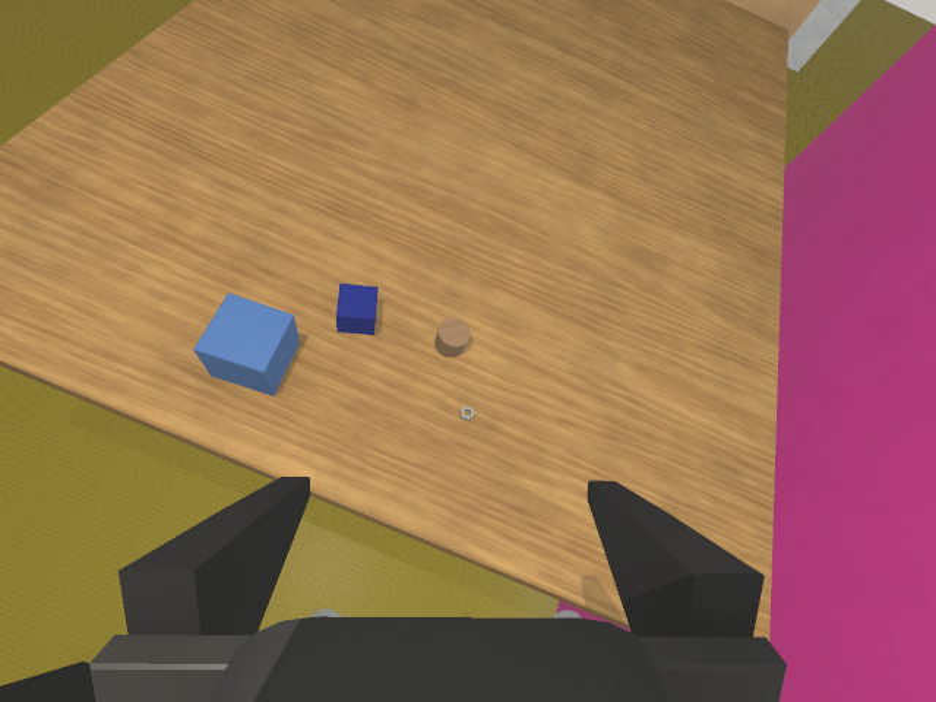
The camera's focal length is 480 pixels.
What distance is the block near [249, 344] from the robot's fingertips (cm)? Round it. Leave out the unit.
25
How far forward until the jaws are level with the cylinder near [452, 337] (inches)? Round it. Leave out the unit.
11
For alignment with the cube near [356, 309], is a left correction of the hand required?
yes
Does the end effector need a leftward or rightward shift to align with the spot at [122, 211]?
left
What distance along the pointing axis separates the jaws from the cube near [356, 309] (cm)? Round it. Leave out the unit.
26
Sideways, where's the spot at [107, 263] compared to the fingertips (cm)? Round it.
27 to the left
